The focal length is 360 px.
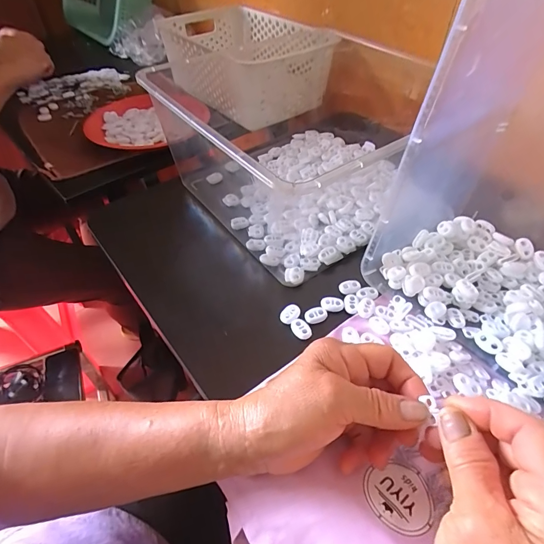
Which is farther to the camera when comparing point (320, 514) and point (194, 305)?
point (194, 305)

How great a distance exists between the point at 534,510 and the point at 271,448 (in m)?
0.131

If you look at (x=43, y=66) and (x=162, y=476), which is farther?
(x=43, y=66)

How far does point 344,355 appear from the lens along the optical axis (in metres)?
0.246

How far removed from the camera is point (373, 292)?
1.227ft

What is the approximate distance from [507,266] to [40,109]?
0.747 metres

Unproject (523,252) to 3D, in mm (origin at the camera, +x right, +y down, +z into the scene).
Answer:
(262, -20, 385)

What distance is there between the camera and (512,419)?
0.193m

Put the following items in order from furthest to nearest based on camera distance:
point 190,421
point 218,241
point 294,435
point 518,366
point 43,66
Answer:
1. point 43,66
2. point 218,241
3. point 518,366
4. point 190,421
5. point 294,435

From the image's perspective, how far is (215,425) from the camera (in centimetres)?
23.7

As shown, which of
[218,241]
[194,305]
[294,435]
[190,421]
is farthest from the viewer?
[218,241]

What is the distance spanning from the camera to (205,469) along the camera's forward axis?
244 millimetres

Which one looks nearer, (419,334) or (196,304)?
(419,334)

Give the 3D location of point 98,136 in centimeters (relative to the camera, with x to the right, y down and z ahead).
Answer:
(-27.8, -21.6, 57.9)

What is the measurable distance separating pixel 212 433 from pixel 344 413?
86mm

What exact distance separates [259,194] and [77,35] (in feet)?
2.593

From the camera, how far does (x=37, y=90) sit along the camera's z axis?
68.8 cm

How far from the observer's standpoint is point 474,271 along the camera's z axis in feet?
1.253

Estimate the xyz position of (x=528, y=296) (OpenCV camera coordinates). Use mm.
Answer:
(243, 24, 351)

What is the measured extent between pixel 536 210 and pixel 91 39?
102.9 cm

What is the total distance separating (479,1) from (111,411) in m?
0.382

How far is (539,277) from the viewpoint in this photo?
0.369 meters

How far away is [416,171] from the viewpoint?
0.323 meters
